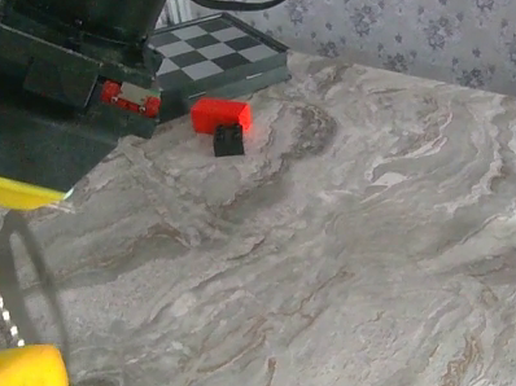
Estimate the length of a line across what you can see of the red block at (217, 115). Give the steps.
Real span ≈ 6.7 cm
Endpoints: (191, 115), (250, 115)
Apparent span = 250 - 191 = 59 px
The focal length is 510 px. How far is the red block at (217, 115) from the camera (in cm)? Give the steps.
Depth = focal length * real span / apparent span = 510 * 6.7 / 59 = 57.9 cm
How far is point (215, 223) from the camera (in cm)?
46.4
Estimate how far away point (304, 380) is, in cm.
34.1
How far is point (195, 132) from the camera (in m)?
0.585
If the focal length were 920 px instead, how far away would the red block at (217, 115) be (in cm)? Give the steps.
Depth = focal length * real span / apparent span = 920 * 6.7 / 59 = 104.5 cm
